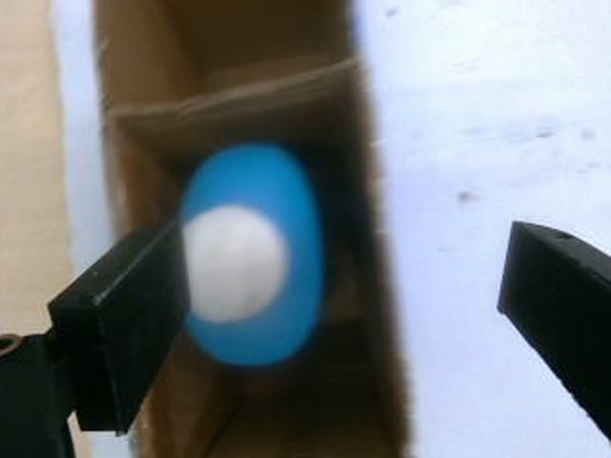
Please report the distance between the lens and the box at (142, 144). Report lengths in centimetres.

17.5

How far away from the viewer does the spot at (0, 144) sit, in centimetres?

34.8

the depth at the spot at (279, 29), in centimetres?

27.6

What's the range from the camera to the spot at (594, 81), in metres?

0.307

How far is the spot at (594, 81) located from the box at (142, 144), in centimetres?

32.2

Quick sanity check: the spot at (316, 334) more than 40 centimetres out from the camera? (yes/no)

no

